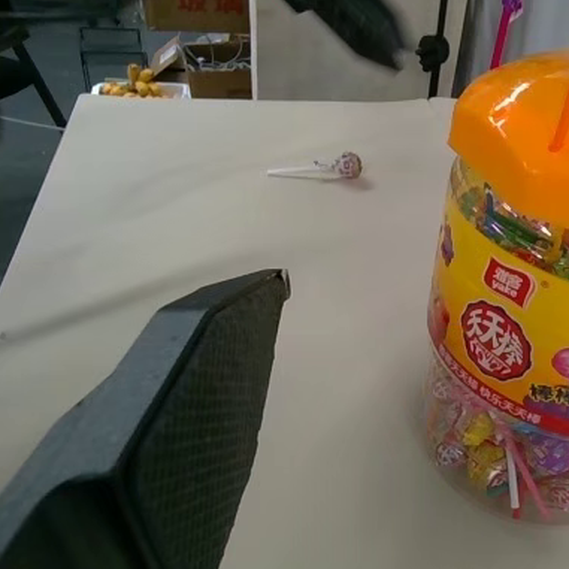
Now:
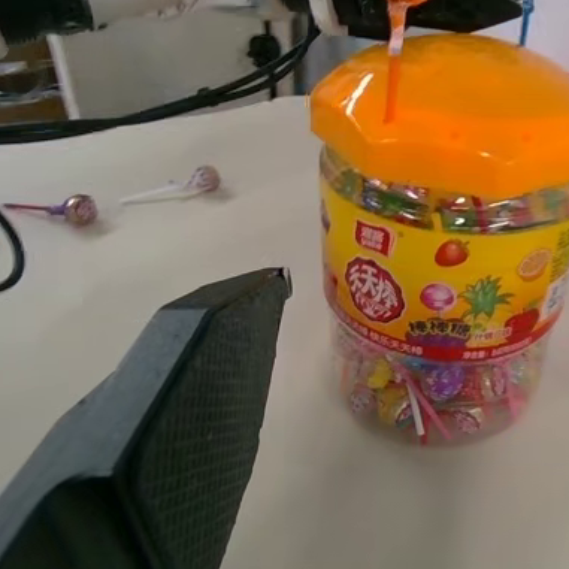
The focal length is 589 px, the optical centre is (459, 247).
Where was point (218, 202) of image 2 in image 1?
[355, 190]
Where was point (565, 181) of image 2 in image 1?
out of view
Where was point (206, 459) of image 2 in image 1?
on the gripper
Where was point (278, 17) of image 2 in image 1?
[454, 12]
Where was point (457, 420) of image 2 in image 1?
[559, 497]
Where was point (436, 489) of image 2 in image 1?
out of view
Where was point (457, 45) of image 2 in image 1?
out of view
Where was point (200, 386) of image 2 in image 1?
on the gripper
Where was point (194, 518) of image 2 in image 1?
on the gripper
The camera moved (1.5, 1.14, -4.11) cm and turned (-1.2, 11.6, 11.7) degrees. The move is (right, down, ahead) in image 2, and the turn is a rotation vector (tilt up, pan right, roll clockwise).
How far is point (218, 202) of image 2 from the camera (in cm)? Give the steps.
Match in image 1: (355, 190)
Lens distortion: small
With the camera's turn undone = (355, 190) rotated by (1.2, -11.6, -11.7) degrees = (215, 210)
Shift in y = 210 − 202 = 8 px, too small to triangulate
Depth by eye ≈ 54.3 cm
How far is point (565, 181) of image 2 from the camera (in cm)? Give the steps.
Match in image 1: out of view, so can't triangulate
Depth by eye ≈ 27.5 cm
